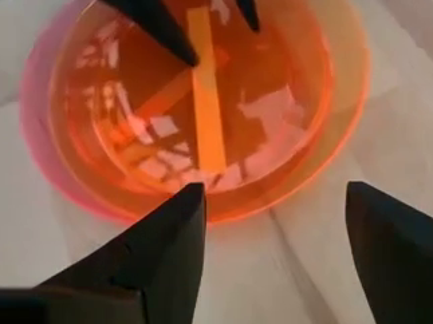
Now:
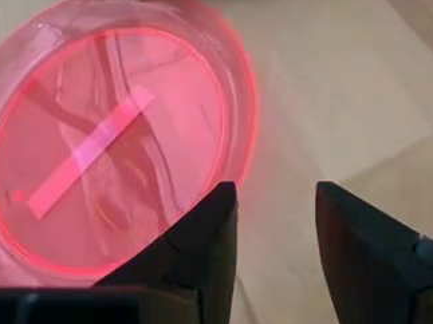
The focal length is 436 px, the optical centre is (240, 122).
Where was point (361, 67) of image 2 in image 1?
[353, 39]
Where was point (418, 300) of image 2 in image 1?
on the gripper
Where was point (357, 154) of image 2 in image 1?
[351, 102]
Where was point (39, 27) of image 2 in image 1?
out of view
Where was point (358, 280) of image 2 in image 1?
on the gripper
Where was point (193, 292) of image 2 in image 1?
on the gripper
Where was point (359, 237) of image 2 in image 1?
on the gripper
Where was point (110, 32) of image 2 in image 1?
out of view
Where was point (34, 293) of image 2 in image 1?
on the gripper
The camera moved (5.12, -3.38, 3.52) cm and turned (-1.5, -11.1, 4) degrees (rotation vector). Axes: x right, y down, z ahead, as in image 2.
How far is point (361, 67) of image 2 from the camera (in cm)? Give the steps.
In image 1: (353, 39)
Lens distortion: small
Corrected for the turn = (353, 39) rotated by (1.5, 11.1, -4) degrees = (443, 9)
Shift in x = 443 − 361 = 82 px
Pixels from centre = 443 − 240 = 203 px
Depth = (focal length × move right − pixels from centre × move ahead) ÷ shift = (436 × 5.12 − 203 × 3.52) ÷ 82 = (2232.32 − 714.56) ÷ 82 = 1517.76 ÷ 82 = 18.5 cm
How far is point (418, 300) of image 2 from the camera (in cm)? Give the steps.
In image 1: it moves with the camera, so can't triangulate
Estimated depth ≈ 5.9 cm
